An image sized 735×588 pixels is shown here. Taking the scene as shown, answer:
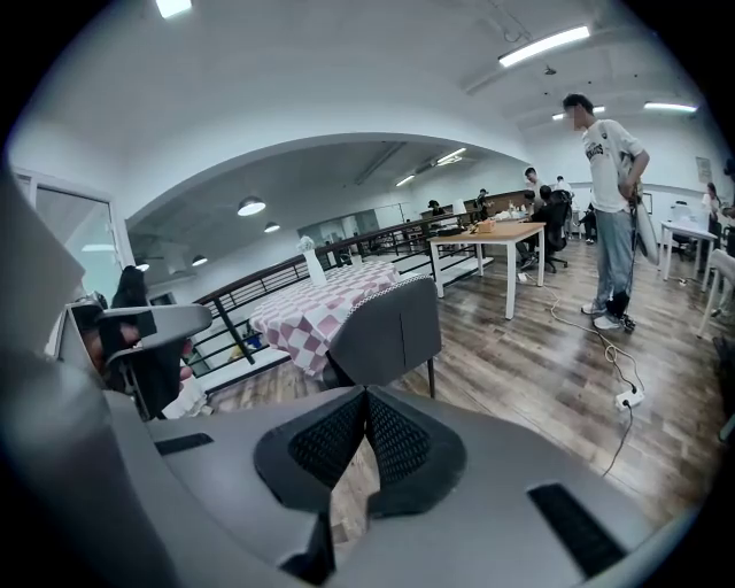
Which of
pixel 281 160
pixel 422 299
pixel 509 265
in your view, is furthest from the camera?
pixel 281 160

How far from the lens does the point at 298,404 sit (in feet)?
0.266

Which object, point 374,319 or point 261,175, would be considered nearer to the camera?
point 374,319

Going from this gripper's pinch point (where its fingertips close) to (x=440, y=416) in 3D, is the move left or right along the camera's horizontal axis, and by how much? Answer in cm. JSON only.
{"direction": "right", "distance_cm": 4.1}

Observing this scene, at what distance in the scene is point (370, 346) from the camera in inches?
19.69

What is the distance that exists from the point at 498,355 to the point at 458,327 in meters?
0.473

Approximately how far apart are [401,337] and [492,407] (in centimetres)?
76.5

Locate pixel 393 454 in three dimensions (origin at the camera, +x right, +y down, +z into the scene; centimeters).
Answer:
(1.3, 8.4, 7.4)

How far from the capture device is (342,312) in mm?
718

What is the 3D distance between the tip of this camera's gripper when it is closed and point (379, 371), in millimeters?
514

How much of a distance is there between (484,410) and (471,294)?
5.035ft

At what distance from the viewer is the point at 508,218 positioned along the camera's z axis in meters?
2.414

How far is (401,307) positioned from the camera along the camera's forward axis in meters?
0.485

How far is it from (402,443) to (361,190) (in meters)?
6.723

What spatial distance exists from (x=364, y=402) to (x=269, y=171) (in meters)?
4.997

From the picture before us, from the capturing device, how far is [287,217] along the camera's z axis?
5.063 metres

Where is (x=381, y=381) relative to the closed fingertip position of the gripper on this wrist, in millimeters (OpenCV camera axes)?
(58, 261, 503)

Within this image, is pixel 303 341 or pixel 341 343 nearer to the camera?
pixel 341 343

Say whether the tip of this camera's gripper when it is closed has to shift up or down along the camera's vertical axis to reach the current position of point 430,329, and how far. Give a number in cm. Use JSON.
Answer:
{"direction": "down", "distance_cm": 5.7}

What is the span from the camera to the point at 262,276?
1.550 metres

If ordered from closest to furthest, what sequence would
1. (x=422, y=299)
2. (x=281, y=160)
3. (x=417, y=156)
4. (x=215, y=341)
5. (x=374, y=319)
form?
(x=374, y=319) → (x=422, y=299) → (x=215, y=341) → (x=281, y=160) → (x=417, y=156)

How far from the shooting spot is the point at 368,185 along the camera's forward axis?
5.536m

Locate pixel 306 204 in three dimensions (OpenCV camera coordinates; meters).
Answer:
(-2.047, -3.068, 5.132)

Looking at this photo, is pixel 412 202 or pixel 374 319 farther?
pixel 412 202

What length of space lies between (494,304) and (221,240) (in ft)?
22.141

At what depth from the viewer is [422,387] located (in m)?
1.023

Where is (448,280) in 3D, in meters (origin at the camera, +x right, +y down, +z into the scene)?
(1.173, -0.252, 2.393)
